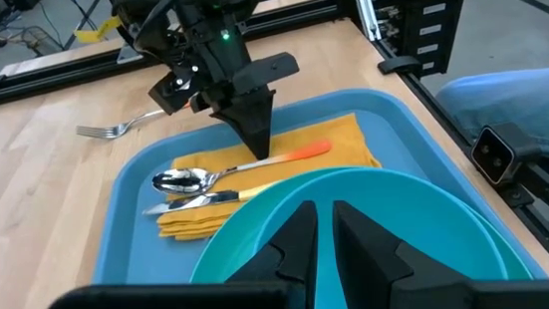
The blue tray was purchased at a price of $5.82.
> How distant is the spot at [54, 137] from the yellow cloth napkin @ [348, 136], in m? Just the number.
0.44
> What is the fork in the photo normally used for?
Picking up food
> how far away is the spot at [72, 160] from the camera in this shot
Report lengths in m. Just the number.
0.45
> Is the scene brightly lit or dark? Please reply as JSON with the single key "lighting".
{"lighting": "brightly lit"}
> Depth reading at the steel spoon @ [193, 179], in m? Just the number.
0.35
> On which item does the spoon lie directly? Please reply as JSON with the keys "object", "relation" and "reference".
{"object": "spoon", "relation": "on", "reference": "yellow napkin"}
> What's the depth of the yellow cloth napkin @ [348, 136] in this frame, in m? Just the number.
0.37
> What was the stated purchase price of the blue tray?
$5.82
